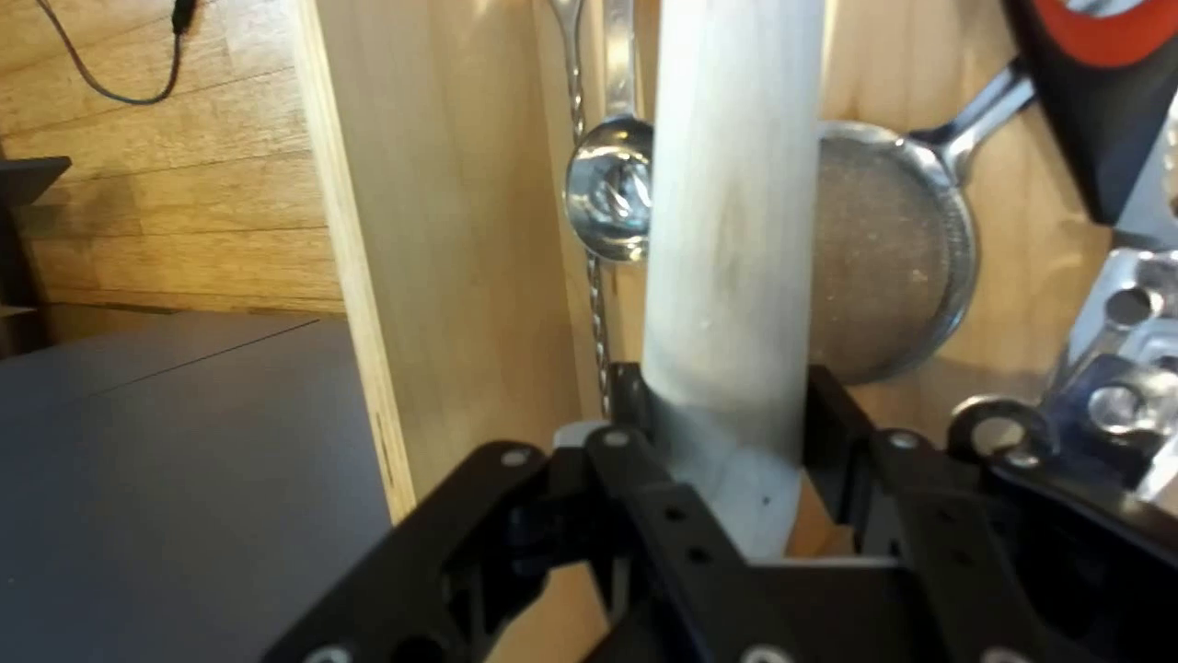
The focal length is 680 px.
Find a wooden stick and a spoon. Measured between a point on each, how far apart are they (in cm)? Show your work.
Wooden stick: at (738, 47), depth ≈ 13.7 cm
Spoon: at (607, 176), depth ≈ 20.1 cm
Offset in the image plane ≈ 2.7 cm
Depth offset = 20.1 − 13.7 = 6.4 cm
Total distance = √(offset in the image plane² + depth offset²) = √(2.7² + 6.4²) = 6.9 cm
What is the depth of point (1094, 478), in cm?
11.5
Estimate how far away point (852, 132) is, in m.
0.177
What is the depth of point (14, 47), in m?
1.687
